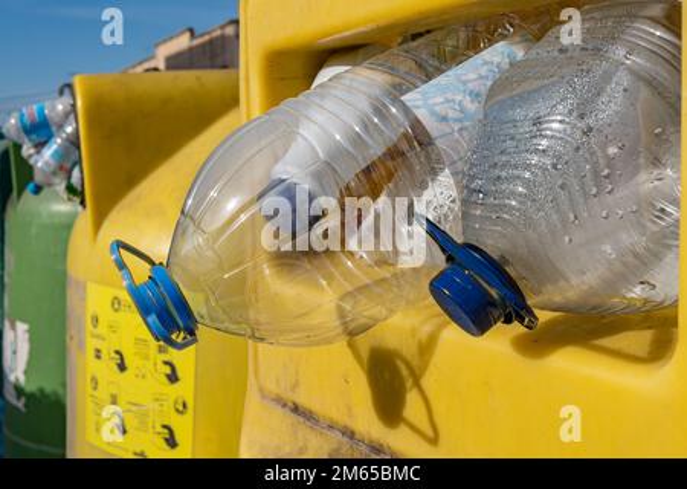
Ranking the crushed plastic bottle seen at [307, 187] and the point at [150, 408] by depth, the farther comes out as the point at [150, 408].
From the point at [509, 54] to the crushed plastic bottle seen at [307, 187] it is 5.0 in.
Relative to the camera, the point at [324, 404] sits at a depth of 28.9 in.
